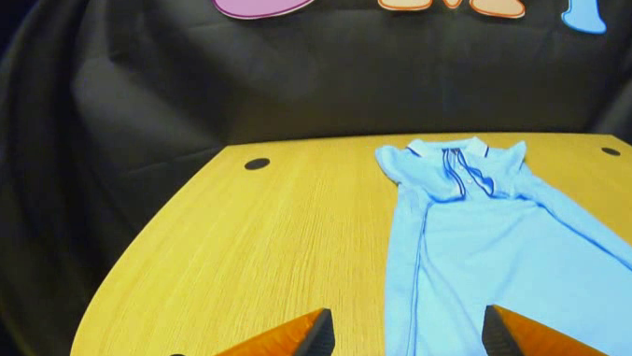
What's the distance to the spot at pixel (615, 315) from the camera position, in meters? ~0.142m.
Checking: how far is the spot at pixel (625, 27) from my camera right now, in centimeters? ~36.4cm.
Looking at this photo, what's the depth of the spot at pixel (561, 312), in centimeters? ~17.7cm.
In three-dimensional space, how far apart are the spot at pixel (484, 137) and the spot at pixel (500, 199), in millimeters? ~296mm.
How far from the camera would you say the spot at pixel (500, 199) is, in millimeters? ~359mm.
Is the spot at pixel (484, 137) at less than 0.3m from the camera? Nope.
